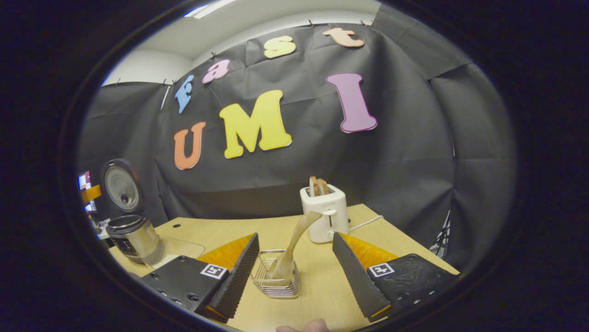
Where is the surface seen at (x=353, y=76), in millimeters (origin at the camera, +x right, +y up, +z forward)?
(274, 527, 488)

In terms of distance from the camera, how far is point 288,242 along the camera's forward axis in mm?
465

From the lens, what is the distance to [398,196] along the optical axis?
21.72 inches

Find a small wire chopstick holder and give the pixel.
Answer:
(276,279)

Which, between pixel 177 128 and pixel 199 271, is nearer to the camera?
pixel 199 271

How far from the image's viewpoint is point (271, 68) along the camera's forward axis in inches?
23.63

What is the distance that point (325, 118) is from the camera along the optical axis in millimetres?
567

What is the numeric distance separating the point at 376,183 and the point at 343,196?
0.919ft

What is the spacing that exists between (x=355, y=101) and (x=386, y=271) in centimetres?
66.1

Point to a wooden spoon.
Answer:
[292, 246]

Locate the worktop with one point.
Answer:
(317, 295)

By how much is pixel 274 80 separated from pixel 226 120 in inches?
13.62

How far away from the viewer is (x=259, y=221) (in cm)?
69.4

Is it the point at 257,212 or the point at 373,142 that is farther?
the point at 257,212

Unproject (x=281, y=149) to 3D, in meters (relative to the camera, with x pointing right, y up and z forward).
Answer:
(-0.046, 0.151, 0.639)

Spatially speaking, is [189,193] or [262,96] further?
[189,193]

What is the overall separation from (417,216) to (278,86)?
3.232 ft

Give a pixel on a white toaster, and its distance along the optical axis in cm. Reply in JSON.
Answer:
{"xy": [327, 213], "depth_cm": 39.2}

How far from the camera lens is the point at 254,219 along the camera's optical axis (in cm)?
72.4

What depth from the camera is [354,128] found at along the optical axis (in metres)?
0.544

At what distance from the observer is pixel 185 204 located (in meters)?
0.839
